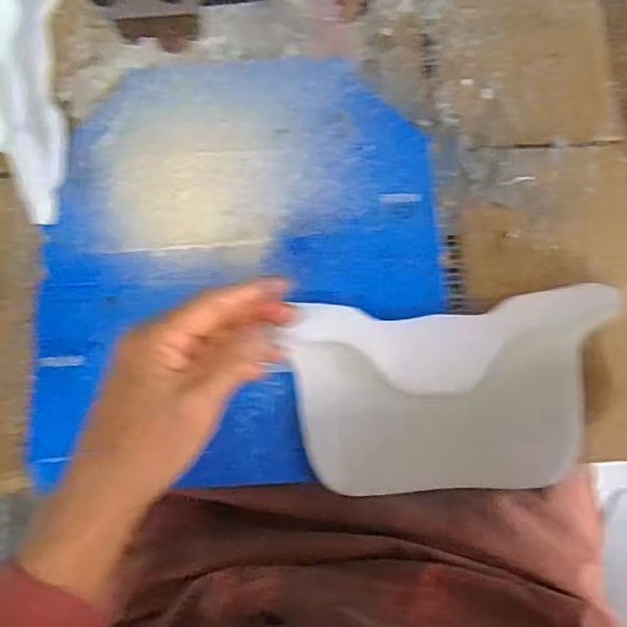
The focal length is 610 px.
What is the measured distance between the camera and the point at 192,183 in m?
0.469

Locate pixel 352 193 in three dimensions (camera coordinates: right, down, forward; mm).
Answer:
(30, -92, 462)

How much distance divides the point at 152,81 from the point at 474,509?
0.427 m

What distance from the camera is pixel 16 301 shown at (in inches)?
18.60

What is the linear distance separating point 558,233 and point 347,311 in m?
0.172

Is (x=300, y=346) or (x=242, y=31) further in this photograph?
(x=242, y=31)

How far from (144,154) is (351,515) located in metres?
0.325

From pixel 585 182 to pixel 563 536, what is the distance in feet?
0.893

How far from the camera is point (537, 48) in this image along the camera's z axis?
0.493 meters

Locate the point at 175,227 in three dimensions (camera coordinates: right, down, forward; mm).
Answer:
(-105, -66, 464)

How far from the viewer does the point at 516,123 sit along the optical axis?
47.8cm

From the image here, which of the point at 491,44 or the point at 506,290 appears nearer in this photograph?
the point at 506,290

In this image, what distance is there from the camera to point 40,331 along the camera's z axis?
446mm

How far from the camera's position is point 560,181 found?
465 mm

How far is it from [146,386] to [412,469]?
0.729 feet

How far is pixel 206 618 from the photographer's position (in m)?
0.432

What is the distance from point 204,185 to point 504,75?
256 millimetres

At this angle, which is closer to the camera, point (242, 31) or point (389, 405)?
point (389, 405)

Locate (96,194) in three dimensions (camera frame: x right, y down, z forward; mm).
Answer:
(-164, -90, 462)

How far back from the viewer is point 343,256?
1.497 ft

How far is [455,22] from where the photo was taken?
499 mm
